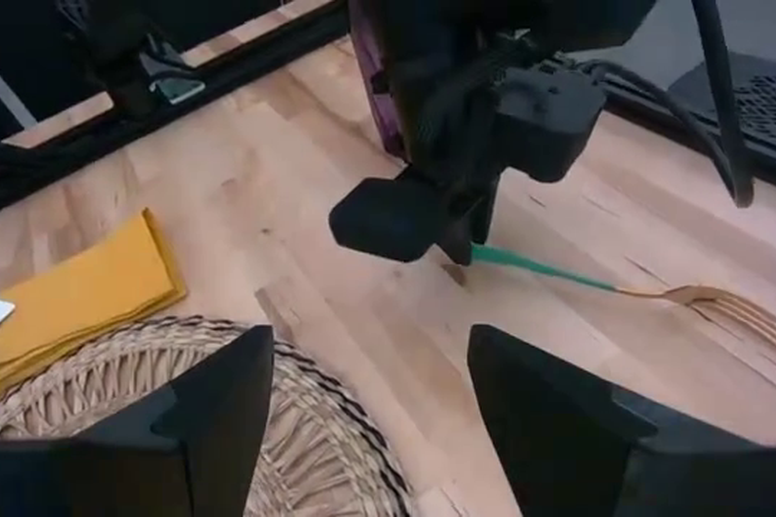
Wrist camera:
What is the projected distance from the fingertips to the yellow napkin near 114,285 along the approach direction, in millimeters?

About 285 mm

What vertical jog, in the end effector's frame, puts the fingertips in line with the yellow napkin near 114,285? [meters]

0.110 m down

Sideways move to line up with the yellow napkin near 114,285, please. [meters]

0.200 m to the left

